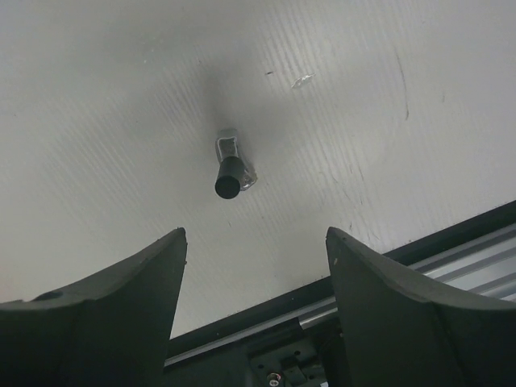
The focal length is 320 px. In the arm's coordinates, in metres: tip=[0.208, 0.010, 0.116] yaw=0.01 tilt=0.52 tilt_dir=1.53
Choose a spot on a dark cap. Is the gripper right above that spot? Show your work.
Dark cap: pixel (232, 165)
Going straight down, the gripper lands at: (253, 174)
Error right in the image ≈ -0.013 m
Error up in the image ≈ 0.020 m
Image right, in the arm's axes = (cos(yaw), sin(yaw)) = (cos(0.01), sin(0.01)) = (1.000, 0.010)
Image up, in the arm's axes = (-sin(yaw), cos(yaw)) = (-0.010, 1.000)
Move = error right × image right + error up × image up = -0.013 × (1.000, 0.010) + 0.020 × (-0.010, 1.000) = (-0.013, 0.020) m
Goal = tip + move = (0.208, 0.010) + (-0.013, 0.020) = (0.195, 0.030) m
Distance to move = √((-0.013)² + 0.020²) = 0.024 m
Lined up (within 0.02 m)? 0.024 ≥ 0.02, so no
